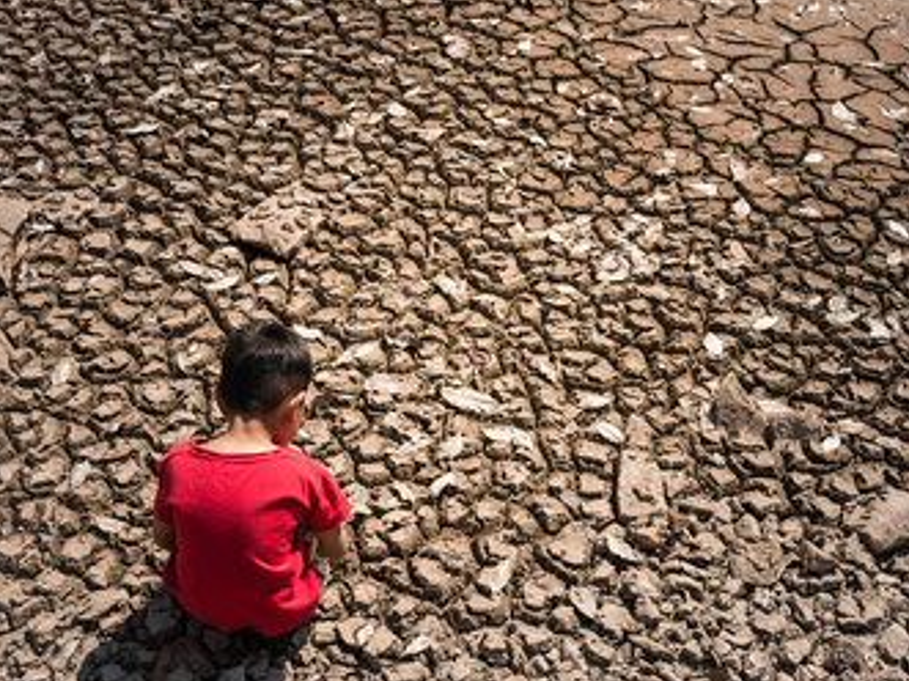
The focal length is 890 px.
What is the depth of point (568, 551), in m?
2.426
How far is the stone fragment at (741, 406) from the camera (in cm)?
269.5
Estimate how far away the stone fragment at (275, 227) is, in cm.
307.7
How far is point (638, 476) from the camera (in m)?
2.539
